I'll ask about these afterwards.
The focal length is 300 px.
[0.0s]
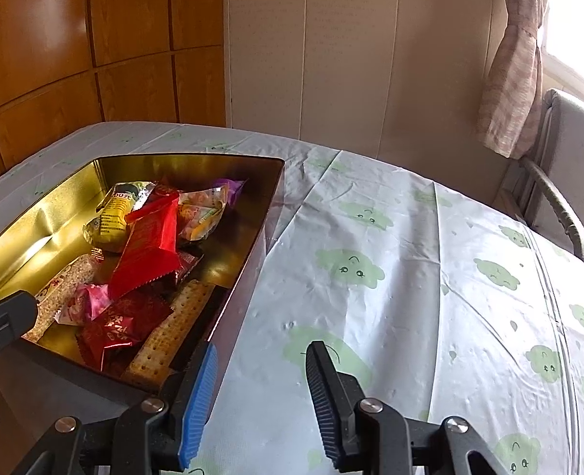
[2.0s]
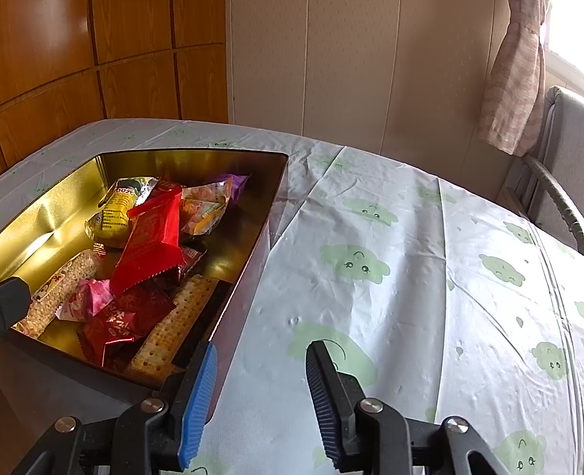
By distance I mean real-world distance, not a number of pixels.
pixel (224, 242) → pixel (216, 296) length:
3.5 in
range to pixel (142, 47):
32.1 in
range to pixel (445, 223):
13.4 in
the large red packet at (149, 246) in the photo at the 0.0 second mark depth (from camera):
8.1 in
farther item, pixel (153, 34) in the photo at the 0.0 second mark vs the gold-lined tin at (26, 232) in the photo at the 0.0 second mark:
pixel (153, 34) in the photo at the 0.0 second mark
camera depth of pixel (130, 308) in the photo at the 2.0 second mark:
7.2 in
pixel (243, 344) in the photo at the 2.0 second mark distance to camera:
7.5 in
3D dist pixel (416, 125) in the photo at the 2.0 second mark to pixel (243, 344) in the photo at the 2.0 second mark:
50.4 in
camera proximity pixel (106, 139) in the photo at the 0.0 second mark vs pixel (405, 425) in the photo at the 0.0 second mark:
pixel (405, 425) in the photo at the 0.0 second mark
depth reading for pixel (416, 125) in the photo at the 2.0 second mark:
46.1 in
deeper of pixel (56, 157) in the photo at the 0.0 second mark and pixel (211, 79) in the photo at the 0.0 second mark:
pixel (211, 79) in the photo at the 0.0 second mark
